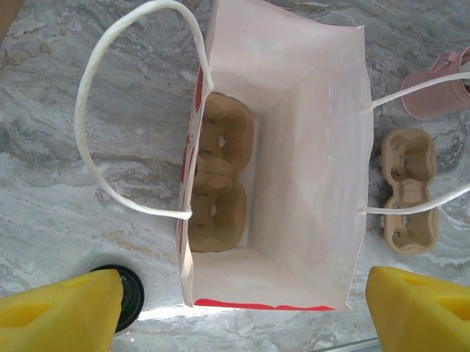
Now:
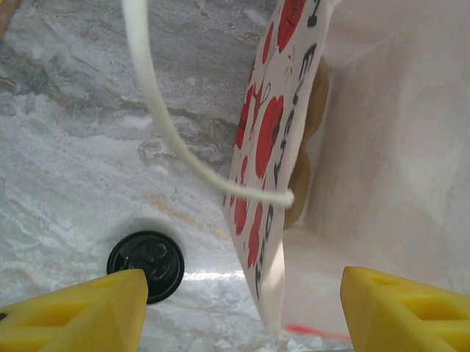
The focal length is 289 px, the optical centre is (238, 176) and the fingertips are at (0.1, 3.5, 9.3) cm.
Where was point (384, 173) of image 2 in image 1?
[291, 193]
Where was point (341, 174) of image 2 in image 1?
[268, 197]
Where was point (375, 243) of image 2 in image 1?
[289, 248]
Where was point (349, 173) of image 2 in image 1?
[272, 196]
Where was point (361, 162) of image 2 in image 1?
[278, 187]
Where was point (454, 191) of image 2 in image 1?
[325, 201]
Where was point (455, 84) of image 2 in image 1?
[320, 126]
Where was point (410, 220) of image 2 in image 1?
[306, 226]
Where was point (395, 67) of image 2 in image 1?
[291, 114]
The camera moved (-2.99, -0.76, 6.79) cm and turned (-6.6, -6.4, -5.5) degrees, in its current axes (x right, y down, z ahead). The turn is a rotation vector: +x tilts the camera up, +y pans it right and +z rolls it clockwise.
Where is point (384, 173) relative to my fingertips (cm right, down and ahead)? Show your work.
Same point in image 1: (291, 193)
Lens distortion: small
With the camera's turn undone = (291, 193) rotated by (6.6, 6.4, 5.5) degrees = (325, 166)
Disparity in x = 325 - 384 = -59 px
Pixels from centre = 325 - 238 = 87 px
Depth = (focal length * move right - pixels from centre * move ahead) / disparity = (289 * (-2.99) - 87 * 6.79) / (-59) = (-864.11 - 590.73) / (-59) = -1454.84 / (-59) = 24.7 cm
Right of the camera = (x - centre x) * depth / focal length = (384 - 238) * 24.7 / 289 = 12.5 cm
Down from the camera = (y - centre y) * depth / focal length = (173 - 176) * 24.7 / 289 = -0.3 cm
From the fingertips = (right, down, depth) - fingertips = (12.5, -0.3, 24.7) - (0.1, 3.5, 9.3) = (12.4, -3.8, 15.4) cm
Is that point where the fingertips would close? no
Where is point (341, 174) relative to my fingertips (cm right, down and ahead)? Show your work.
Same point in image 1: (268, 197)
Lens distortion: small
With the camera's turn undone = (268, 197) rotated by (6.6, 6.4, 5.5) degrees = (300, 168)
Disparity in x = 300 - 341 = -41 px
Pixels from centre = 300 - 238 = 62 px
Depth = (focal length * move right - pixels from centre * move ahead) / disparity = (289 * (-2.99) - 62 * 6.79) / (-41) = (-864.11 - 420.98) / (-41) = -1285.09 / (-41) = 31.3 cm
Right of the camera = (x - centre x) * depth / focal length = (341 - 238) * 31.3 / 289 = 11.2 cm
Down from the camera = (y - centre y) * depth / focal length = (174 - 176) * 31.3 / 289 = -0.2 cm
From the fingertips = (right, down, depth) - fingertips = (11.2, -0.2, 31.3) - (0.1, 3.5, 9.3) = (11.1, -3.7, 22.0) cm
Is that point where the fingertips would close? no
